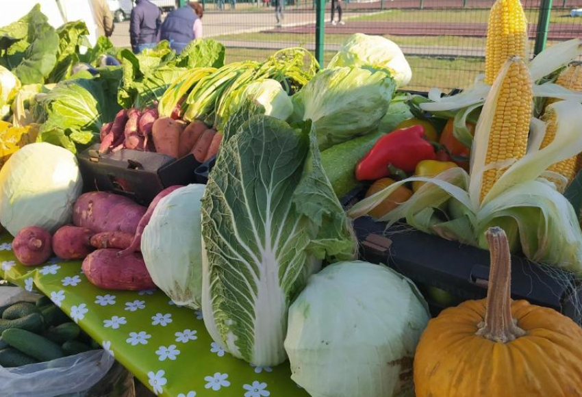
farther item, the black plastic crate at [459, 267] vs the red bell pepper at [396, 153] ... red bell pepper
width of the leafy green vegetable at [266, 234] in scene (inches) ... 8
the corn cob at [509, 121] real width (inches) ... 2
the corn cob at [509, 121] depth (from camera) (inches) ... 35
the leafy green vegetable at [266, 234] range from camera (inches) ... 33
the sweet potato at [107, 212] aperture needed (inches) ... 3
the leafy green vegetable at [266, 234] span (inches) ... 13
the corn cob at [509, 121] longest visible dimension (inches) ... 8
